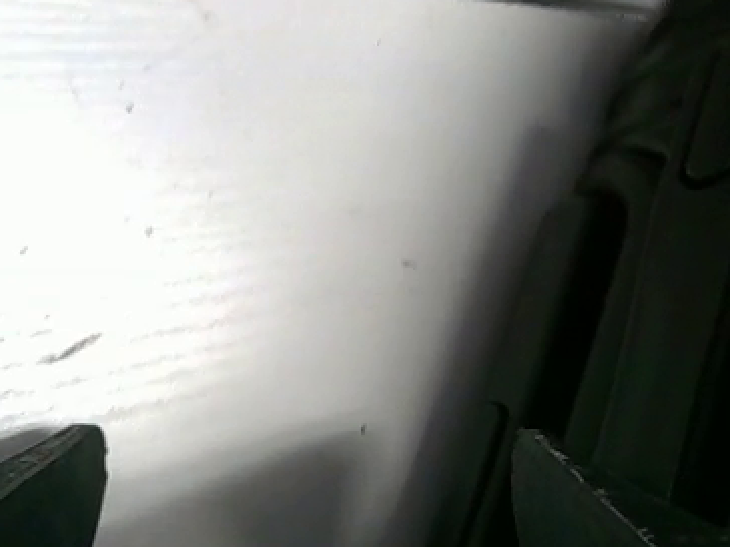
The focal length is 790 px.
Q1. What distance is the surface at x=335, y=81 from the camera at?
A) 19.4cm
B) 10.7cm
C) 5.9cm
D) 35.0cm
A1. A

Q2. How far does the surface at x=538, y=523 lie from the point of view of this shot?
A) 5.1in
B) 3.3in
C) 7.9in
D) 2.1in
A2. A

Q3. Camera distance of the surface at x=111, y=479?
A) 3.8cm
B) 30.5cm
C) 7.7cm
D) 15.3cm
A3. D

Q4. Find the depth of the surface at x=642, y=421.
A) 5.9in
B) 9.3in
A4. A

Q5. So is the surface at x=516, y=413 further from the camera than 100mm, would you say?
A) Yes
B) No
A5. A

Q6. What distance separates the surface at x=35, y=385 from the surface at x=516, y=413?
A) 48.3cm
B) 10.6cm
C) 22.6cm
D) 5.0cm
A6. B

